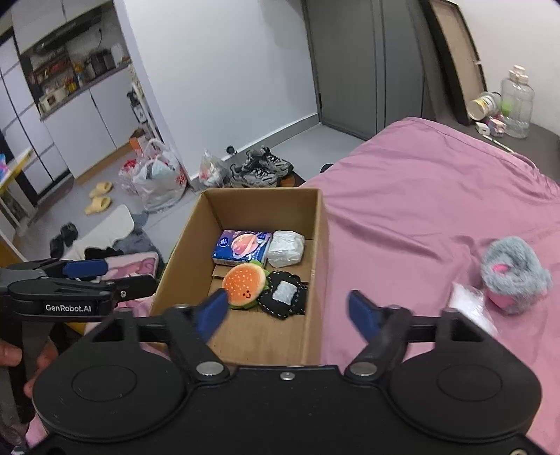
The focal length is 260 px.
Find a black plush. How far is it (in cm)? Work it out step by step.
Position in the image: (277, 308)
Edges: (276, 317), (295, 274)
Size in the image = sqrt((295 - 276)^2 + (317 - 274)^2) = 47 px
Real size: about 5.6 cm
Depth = focal length * real size / size in the image = 260 * 5.6 / 47 = 31.0 cm
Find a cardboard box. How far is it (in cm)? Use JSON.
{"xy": [249, 337], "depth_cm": 28.5}
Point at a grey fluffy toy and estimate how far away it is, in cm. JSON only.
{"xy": [504, 271], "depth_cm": 21.4}
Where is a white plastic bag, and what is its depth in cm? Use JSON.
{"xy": [158, 174], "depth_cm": 110.3}
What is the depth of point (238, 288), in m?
0.303
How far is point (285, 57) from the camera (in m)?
1.227
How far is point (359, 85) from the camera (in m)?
1.207
